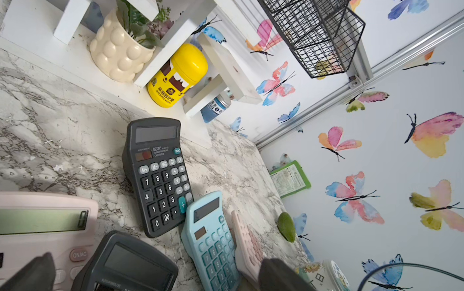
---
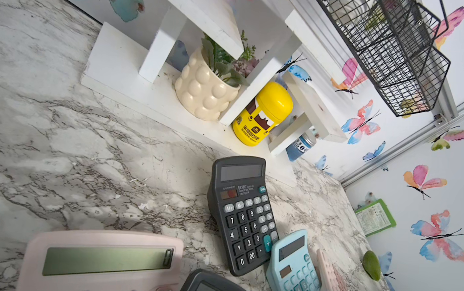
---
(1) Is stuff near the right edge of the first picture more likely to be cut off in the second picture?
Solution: Yes
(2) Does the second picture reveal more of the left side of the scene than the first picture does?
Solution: Yes
